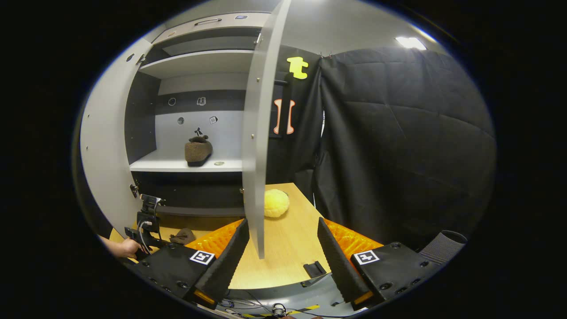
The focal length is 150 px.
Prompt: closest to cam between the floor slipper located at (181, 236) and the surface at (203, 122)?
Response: the floor slipper located at (181, 236)

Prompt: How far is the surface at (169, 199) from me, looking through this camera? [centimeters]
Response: 44.2 centimeters

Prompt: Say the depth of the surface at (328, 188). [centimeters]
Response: 104.8 centimeters

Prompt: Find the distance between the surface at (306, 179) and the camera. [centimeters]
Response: 116.6 centimeters

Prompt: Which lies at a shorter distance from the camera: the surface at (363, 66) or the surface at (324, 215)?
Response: the surface at (363, 66)

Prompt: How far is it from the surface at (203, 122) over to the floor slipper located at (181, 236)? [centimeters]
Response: 58.1 centimeters

